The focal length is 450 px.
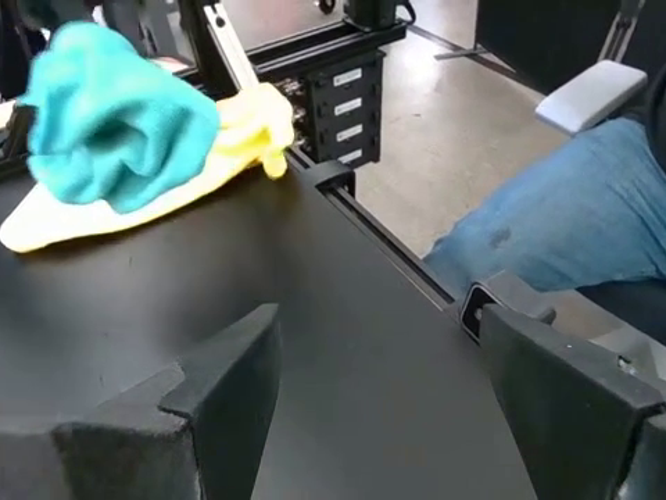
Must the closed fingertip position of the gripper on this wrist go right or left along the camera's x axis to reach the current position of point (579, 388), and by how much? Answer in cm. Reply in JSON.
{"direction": "right", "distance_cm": 2.6}

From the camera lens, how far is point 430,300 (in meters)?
0.32

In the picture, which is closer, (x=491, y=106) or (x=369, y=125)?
(x=369, y=125)

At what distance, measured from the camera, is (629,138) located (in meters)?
0.68

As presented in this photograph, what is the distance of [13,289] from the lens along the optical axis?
35.3cm

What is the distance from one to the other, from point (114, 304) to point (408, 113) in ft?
6.19

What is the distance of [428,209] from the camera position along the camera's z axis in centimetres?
158.9

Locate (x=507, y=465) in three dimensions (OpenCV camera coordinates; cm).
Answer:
(9.5, 11.8, 24.1)

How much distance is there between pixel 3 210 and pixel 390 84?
2.05 metres

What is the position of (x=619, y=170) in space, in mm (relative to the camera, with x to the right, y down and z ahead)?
(425, -118, 654)

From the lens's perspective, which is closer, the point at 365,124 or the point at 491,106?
the point at 365,124

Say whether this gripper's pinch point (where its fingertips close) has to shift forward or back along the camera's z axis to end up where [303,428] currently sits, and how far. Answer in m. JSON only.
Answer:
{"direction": "forward", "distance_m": 0.155}

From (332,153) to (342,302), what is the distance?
0.39m

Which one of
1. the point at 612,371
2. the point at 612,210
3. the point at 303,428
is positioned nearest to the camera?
the point at 612,371

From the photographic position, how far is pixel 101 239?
1.264ft

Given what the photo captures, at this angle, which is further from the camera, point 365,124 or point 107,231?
point 365,124

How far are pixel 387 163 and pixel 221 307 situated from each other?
5.042 feet

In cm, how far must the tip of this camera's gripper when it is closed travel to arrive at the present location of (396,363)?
18.9

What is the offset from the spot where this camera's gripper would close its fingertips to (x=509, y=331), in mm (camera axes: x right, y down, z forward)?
(23, -4, -19)

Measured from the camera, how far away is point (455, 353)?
0.29 metres

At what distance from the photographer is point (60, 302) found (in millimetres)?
343

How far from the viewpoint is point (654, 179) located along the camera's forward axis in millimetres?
630

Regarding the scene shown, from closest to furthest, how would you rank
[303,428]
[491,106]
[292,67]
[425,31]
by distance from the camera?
[303,428] < [292,67] < [491,106] < [425,31]

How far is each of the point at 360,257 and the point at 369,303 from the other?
0.04 metres

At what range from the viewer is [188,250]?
37.0 cm

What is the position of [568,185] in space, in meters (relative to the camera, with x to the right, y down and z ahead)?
(0.358, -0.098, 0.674)

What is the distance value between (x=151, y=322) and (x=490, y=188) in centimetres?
152.5
